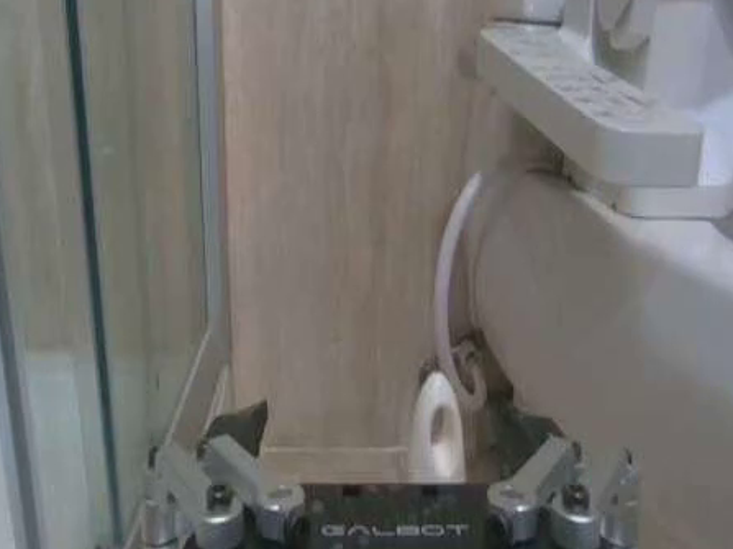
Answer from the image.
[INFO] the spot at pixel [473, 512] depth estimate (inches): 5.2
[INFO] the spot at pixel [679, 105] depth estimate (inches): 18.1
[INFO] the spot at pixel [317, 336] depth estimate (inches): 31.5
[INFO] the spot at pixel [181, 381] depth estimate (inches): 26.1
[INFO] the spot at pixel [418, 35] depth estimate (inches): 29.1
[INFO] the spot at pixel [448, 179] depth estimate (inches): 30.9
